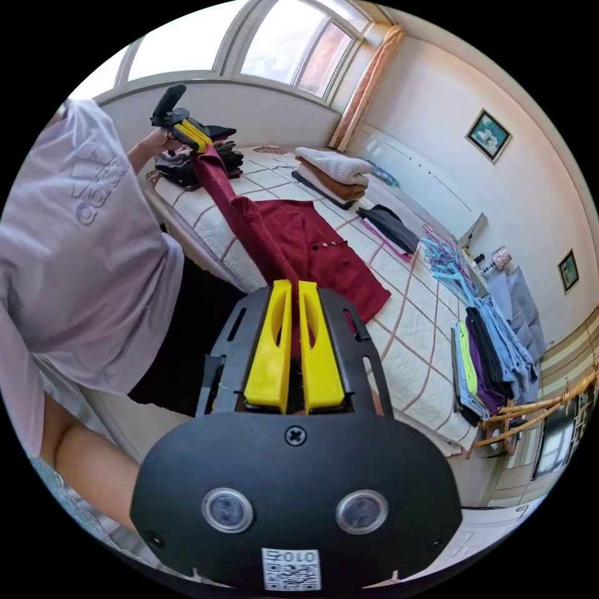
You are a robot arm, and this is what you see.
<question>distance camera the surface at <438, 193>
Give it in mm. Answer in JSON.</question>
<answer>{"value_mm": 1483}</answer>
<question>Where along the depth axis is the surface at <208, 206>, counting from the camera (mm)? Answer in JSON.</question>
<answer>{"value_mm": 548}</answer>
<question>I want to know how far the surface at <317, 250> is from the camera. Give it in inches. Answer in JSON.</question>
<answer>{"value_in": 21.6}</answer>
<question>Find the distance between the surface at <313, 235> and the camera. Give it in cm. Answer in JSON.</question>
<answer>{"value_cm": 57.7}</answer>
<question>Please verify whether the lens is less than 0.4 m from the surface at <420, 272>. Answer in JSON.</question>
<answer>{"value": false}</answer>
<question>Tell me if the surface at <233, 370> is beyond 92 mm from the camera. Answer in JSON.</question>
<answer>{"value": false}</answer>
